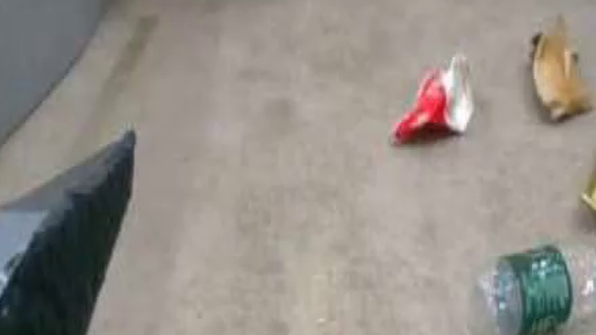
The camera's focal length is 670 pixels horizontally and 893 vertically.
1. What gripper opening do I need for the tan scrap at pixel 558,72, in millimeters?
77 millimeters
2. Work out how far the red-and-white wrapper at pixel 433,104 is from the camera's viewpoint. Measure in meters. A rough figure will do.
0.94 meters
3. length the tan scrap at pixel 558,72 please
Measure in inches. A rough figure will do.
6 inches
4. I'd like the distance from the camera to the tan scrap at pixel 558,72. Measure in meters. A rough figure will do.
1.01 meters
